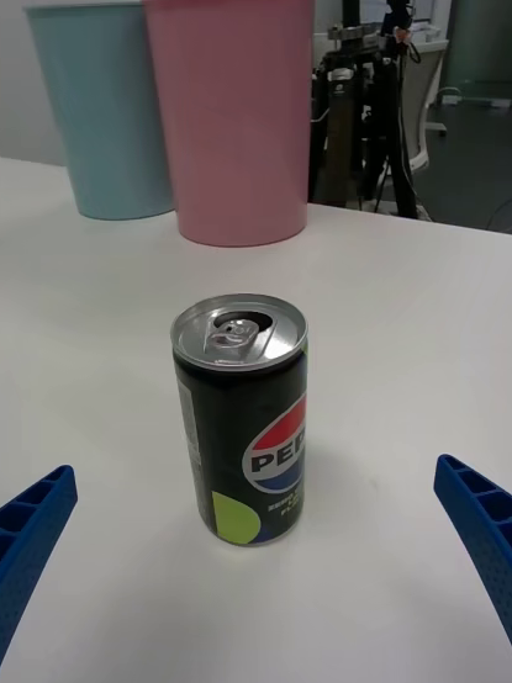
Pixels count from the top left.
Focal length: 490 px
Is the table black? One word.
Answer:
No
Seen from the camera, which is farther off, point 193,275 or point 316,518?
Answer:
Point 193,275.
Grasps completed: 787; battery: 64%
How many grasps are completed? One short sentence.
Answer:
787 grasps are completed.
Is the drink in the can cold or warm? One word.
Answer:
Unknown
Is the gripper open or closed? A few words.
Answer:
It is open.
